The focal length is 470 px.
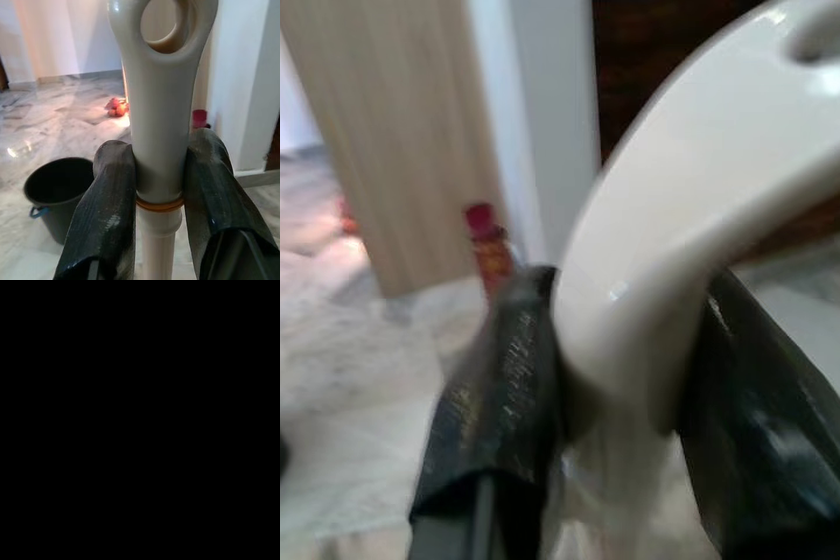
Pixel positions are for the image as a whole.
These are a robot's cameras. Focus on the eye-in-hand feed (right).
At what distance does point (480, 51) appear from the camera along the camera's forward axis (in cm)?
111.6

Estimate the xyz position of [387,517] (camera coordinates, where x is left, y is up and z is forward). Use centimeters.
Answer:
(33.3, -45.9, 89.2)

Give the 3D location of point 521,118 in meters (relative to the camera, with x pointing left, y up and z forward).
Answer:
(0.077, 0.318, 0.913)

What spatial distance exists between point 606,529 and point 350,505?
1010mm

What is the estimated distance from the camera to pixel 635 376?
64 mm

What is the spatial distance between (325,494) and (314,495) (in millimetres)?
22

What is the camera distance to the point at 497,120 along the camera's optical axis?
3.750ft

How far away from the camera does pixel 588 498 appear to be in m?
0.086

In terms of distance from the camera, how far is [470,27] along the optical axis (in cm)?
115.4

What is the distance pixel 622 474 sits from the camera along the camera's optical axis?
8.3 cm

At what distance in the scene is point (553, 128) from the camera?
3.073ft

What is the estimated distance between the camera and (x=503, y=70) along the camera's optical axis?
918 mm
